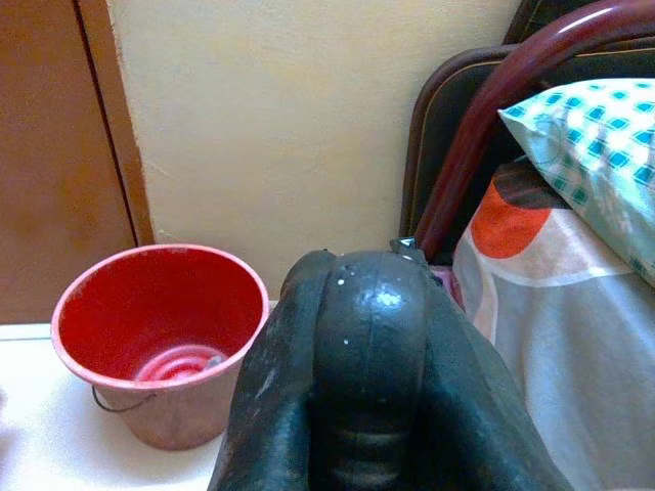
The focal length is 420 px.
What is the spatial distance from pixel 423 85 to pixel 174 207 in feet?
1.516

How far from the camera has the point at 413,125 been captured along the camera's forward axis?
2.028 feet

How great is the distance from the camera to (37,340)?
863mm

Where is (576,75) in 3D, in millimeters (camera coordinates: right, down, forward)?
(297, -195, 495)

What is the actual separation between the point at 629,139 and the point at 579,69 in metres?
0.149

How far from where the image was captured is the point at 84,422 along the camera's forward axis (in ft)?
2.488

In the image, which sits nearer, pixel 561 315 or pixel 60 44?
pixel 561 315

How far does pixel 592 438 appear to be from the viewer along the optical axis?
38.8cm

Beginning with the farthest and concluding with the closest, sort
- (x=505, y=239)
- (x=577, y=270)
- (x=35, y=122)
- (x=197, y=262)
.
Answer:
(x=197, y=262) → (x=35, y=122) → (x=505, y=239) → (x=577, y=270)

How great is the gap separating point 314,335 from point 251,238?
29.37 inches

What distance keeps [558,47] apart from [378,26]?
0.226m

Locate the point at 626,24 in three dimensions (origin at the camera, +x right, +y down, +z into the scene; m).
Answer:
(0.339, -0.244, 0.472)

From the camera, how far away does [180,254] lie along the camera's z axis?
0.733 metres

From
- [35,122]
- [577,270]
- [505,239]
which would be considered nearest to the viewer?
[577,270]

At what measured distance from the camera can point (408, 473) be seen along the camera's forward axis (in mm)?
63

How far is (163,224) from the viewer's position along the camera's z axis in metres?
0.752

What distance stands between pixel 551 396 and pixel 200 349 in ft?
2.158

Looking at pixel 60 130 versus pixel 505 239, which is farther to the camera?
pixel 60 130

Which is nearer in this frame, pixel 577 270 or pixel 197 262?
pixel 577 270

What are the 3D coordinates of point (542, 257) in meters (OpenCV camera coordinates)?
(0.239, 0.021, 0.461)

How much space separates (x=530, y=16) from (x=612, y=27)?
0.112 metres

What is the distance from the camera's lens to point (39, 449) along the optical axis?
2.365ft

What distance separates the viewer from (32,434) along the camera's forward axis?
2.414 feet
